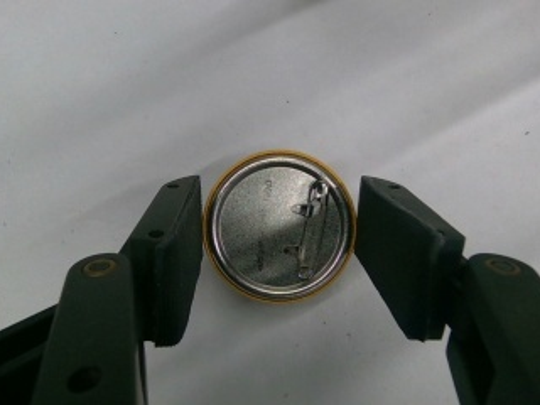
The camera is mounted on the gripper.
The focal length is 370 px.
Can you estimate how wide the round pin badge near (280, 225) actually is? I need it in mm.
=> 42 millimeters
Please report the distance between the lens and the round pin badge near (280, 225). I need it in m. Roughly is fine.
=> 0.10 meters
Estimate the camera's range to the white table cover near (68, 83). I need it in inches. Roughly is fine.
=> 5 inches
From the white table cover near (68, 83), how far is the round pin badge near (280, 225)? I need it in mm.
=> 89 millimeters
